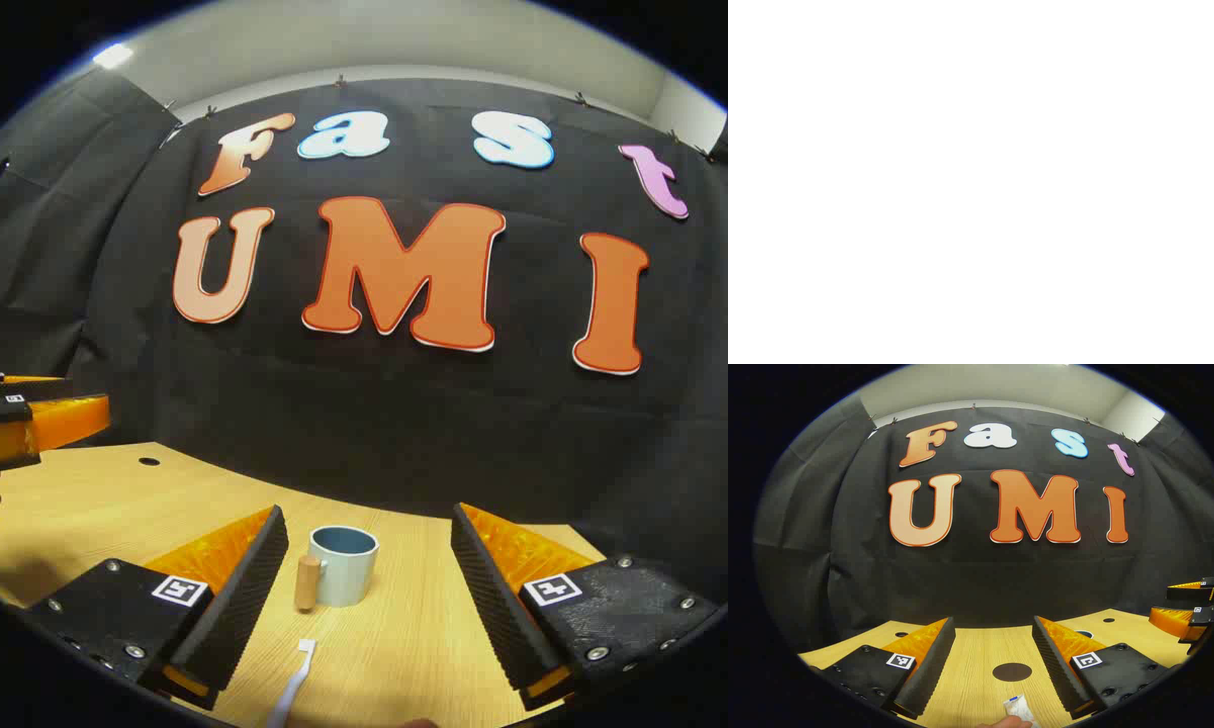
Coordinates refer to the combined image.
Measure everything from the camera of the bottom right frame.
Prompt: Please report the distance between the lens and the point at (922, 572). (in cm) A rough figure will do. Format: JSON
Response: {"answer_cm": 59}

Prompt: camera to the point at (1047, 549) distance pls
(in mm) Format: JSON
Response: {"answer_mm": 554}

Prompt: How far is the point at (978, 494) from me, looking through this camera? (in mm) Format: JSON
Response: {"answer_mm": 576}

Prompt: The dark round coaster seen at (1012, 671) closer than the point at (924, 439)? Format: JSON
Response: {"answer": true}

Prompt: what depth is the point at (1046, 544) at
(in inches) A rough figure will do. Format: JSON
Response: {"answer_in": 22}

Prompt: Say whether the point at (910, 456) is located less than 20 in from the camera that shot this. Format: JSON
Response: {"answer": false}

